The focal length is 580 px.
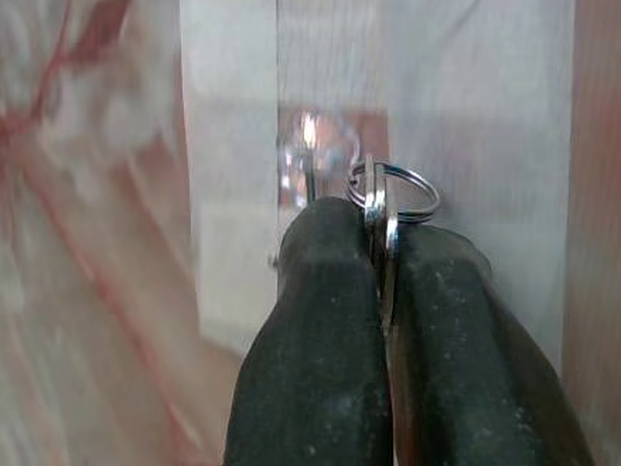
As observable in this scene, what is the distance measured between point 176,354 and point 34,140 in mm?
100

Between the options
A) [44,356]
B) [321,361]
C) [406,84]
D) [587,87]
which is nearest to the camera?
[321,361]

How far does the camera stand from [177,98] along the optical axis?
6.03 inches

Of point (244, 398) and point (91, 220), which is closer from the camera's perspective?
point (244, 398)

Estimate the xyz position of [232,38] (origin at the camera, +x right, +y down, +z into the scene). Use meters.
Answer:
(-0.018, -0.046, 0.134)

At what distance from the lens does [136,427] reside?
0.699 feet

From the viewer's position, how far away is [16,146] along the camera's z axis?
0.749ft

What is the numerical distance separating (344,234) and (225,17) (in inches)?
2.82

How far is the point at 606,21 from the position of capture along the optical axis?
0.082m

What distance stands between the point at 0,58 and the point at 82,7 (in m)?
0.066

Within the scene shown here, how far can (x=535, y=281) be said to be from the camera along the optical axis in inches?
3.90

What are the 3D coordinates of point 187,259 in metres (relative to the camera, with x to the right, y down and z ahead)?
(-0.035, 0.007, 0.167)

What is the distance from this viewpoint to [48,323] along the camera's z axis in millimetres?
244

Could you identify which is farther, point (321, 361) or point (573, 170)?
point (573, 170)

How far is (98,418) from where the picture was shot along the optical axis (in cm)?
23.3

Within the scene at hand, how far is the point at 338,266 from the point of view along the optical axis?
77mm

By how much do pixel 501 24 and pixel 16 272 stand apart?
0.234 m
